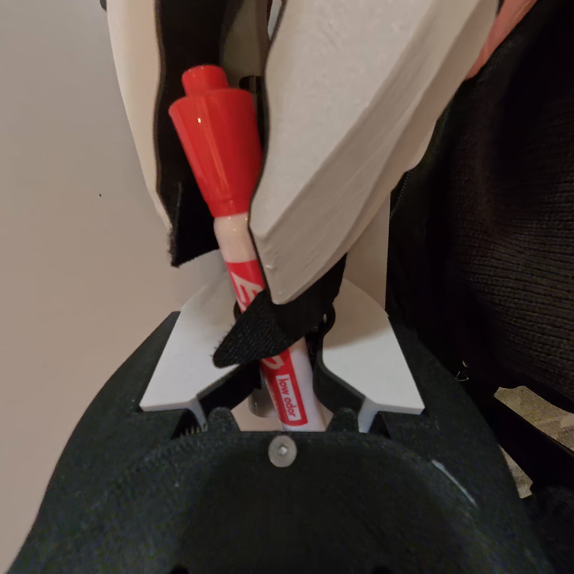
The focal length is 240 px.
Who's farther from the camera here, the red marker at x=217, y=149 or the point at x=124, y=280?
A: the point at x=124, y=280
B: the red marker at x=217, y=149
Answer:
A
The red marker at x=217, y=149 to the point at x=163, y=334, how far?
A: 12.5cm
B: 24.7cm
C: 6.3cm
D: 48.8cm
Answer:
C
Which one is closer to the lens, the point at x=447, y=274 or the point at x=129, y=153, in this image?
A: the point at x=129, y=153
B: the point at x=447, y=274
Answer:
A
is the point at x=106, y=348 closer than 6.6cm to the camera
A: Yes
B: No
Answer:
B
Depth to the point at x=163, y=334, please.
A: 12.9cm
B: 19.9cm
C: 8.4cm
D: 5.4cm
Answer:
C
